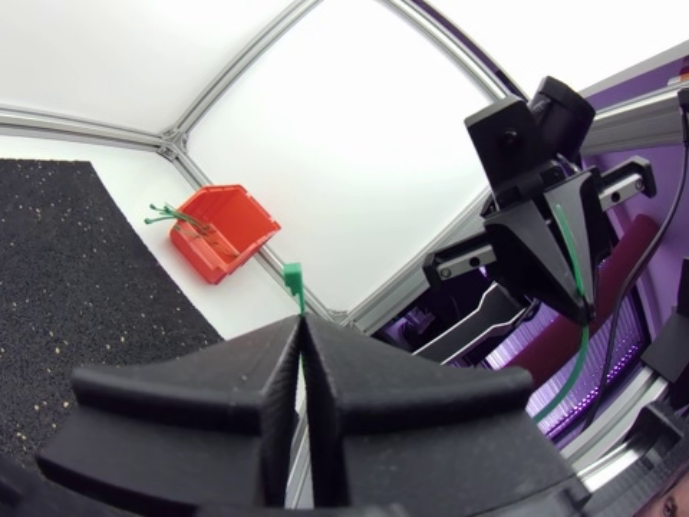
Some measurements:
The camera sees pixel (303, 38) at a depth of 73 cm.
The camera's distance to pixel (541, 318) is greater than its distance to pixel (256, 178) by 168 cm.
Between pixel (135, 259) and the red box at (226, 229), the one that comes first in depth is pixel (135, 259).
The camera depth at pixel (33, 108) is 33 cm.
